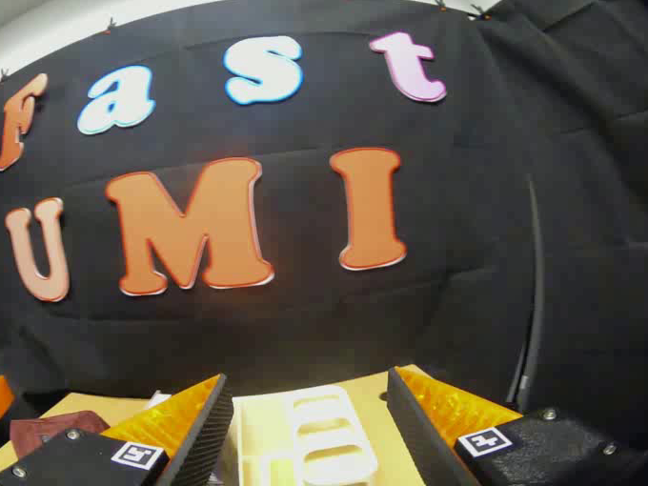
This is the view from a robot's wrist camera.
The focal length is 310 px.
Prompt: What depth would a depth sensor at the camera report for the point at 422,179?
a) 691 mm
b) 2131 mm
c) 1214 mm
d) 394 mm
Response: a

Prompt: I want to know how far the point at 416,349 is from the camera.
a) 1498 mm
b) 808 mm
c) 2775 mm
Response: b

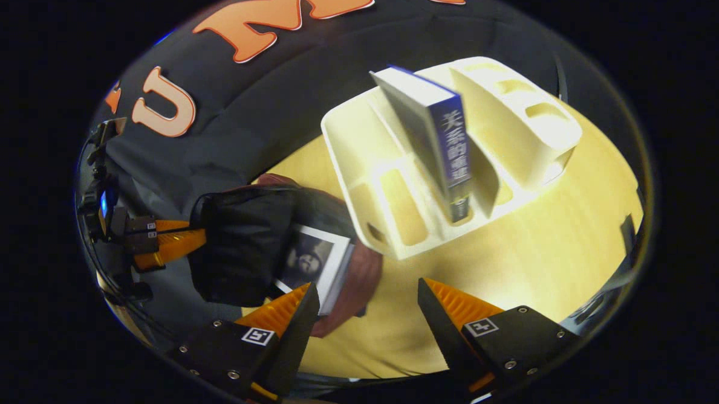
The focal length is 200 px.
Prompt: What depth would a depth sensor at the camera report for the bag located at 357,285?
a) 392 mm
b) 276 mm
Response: b

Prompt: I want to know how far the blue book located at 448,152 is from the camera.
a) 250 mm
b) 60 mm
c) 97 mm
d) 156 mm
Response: d

